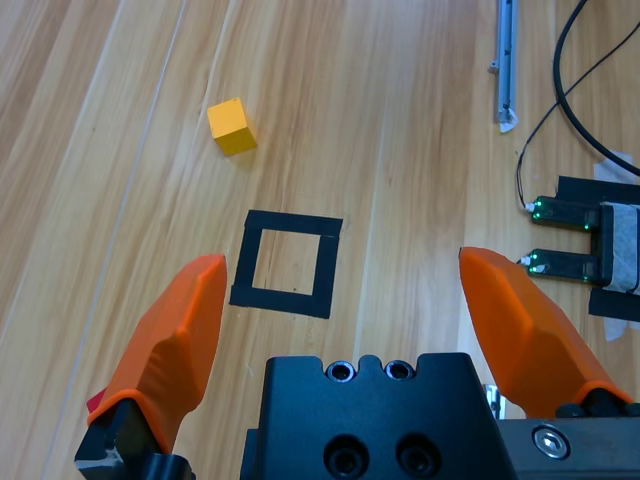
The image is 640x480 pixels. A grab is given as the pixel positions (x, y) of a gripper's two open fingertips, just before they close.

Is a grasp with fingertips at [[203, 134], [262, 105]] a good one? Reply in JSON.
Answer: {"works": true}

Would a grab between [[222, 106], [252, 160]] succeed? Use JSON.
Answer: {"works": true}

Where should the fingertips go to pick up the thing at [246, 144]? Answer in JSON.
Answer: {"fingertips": [[212, 142], [261, 123]]}

